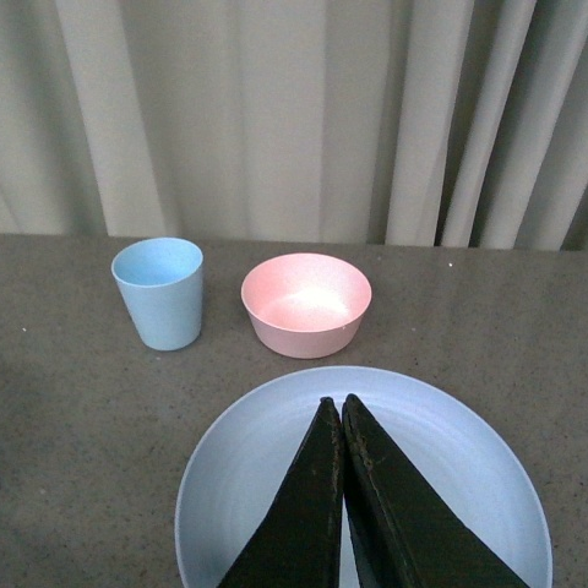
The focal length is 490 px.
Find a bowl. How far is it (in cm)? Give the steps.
Position in the image: (305, 300)
Opposite edges: (245, 305), (368, 305)
Apparent size = 368 - 245 = 123 px
Physical size ≈ 11.4 cm
Distance = focal length * physical size / apparent size = 490 * 11.4 / 123 = 45.4 cm
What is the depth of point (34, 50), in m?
0.511
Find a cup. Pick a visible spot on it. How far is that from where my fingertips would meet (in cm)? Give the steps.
Where the fingertips would meet: at (337, 409), depth ≈ 10.0 cm
Cup: at (158, 272), depth ≈ 46.0 cm
Forward = object depth - fingertip depth = 46.0 - 10.0 = 36.0 cm
Right of the fingertips ≈ -14.0 cm
Down from the fingertips ≈ -4.8 cm
Distance = sqrt(forward^2 + right^2 + down^2) = sqrt(36.0^2 + (-14.0)^2 + (-4.8)^2) = 38.9 cm
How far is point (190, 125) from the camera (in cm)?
55.4
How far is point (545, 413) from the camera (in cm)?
39.5
